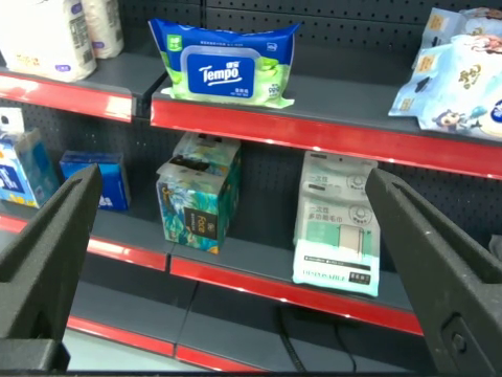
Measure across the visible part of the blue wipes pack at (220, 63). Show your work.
Actual span ~ 17.9 cm
Endpoints: (164, 61), (290, 66)
Span in pixels = sqrt((290 - 164)**2 + (66 - 61)**2) = 126 px
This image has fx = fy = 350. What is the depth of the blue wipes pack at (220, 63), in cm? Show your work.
Depth = focal length * actual span / span in pixels = 350 * 17.9 / 126 = 49.7 cm
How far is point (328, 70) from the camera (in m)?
0.61
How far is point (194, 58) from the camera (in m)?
0.48
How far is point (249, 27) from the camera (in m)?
0.69
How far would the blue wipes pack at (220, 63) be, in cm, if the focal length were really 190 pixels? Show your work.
Depth = focal length * actual span / span in pixels = 190 * 17.9 / 126 = 27.0 cm
